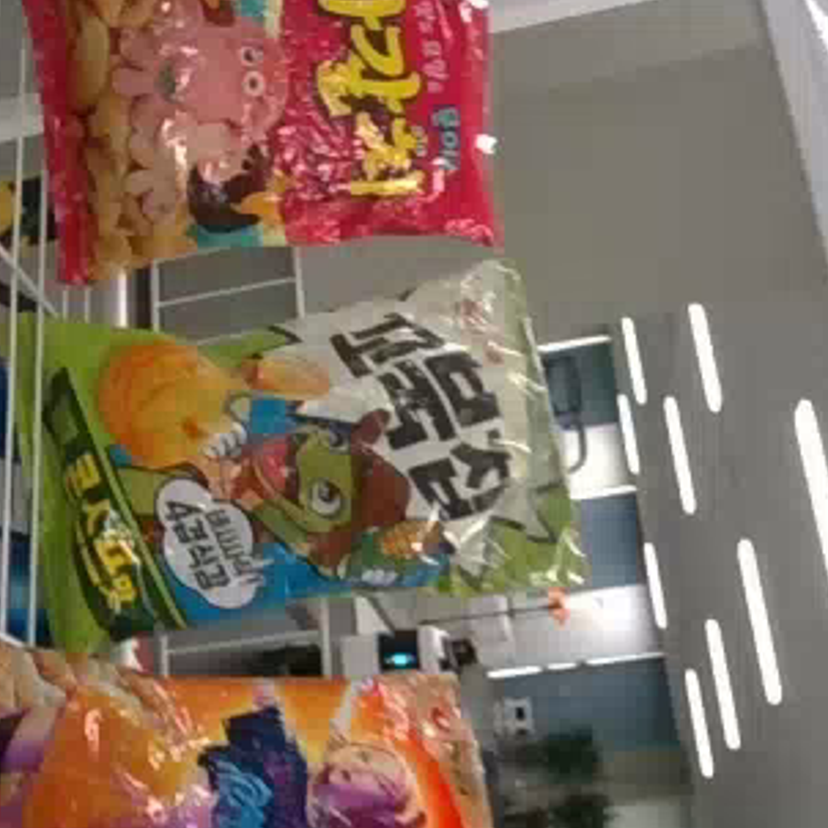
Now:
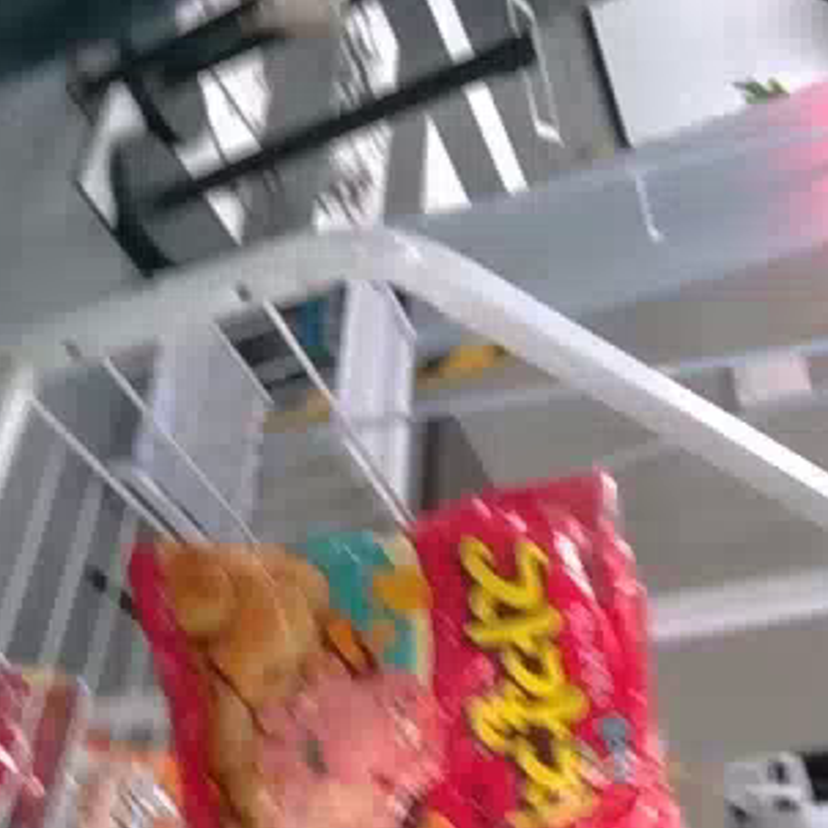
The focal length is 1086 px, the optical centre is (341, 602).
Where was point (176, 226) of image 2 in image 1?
out of view
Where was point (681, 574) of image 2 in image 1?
hidden
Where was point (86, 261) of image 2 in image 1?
out of view
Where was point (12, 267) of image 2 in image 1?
out of view
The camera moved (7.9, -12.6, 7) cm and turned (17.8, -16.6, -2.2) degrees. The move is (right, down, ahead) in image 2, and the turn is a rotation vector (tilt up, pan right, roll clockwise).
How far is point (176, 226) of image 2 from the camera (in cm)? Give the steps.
In image 1: out of view, so can't triangulate
Depth ~ 229.9 cm
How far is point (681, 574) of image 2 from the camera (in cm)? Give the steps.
In image 1: hidden, so can't triangulate
Depth ~ 200.6 cm
